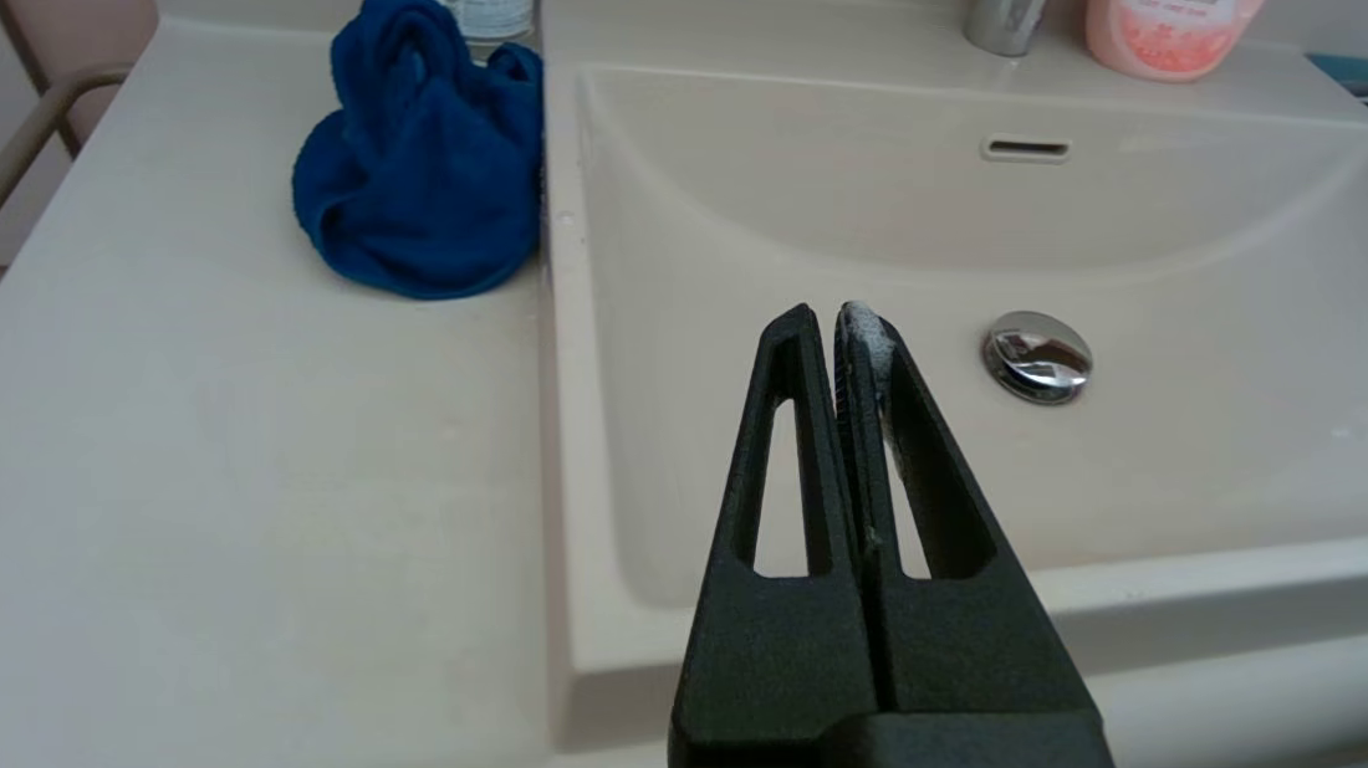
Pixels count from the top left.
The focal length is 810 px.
Order the sink basin at pixel column 1201, row 321 and the crumpled dark blue towel at pixel column 424, row 164 by distance to the camera: which is closest?
The crumpled dark blue towel.

Pick the farther one: the cream counter at pixel column 245, row 433 or the chrome drain plug at pixel column 1039, row 357.
The chrome drain plug.

How much jaw opening does the chrome drain plug at pixel column 1039, row 357 require, in m?
About 0.068 meters.

